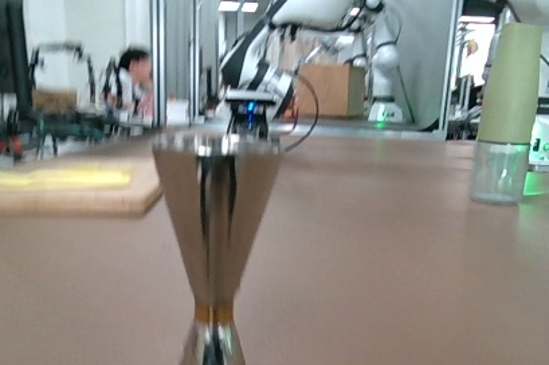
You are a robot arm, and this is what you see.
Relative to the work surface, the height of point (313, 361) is 0.0 cm.
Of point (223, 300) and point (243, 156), point (223, 300) is lower.
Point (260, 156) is 11.1 cm above the work surface.
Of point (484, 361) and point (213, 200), point (213, 200) is higher.
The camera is 13.1 cm above the work surface.
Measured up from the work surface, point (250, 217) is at 9.1 cm.
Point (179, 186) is 10.1 cm above the work surface.
